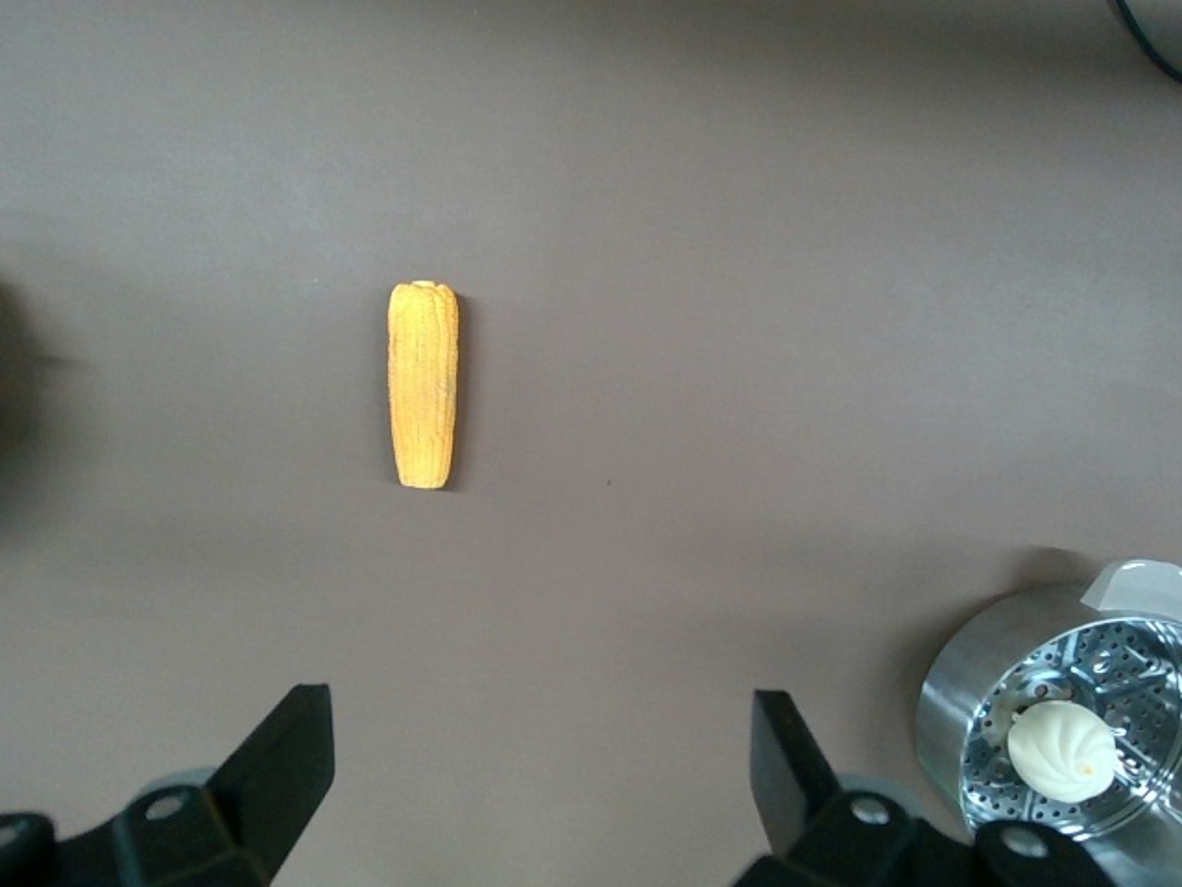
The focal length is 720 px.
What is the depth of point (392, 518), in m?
0.58
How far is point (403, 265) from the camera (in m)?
0.55
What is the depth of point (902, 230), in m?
0.55
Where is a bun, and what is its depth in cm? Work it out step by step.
Position in the image: (1066, 745)
Edge pixels: (1061, 701), (1061, 801)
Span in pixels = 801 - 701 = 100 px
Real span ≈ 7.8 cm
Depth = focal length · real span / span in pixels = 720 · 7.8 / 100 = 56.2 cm
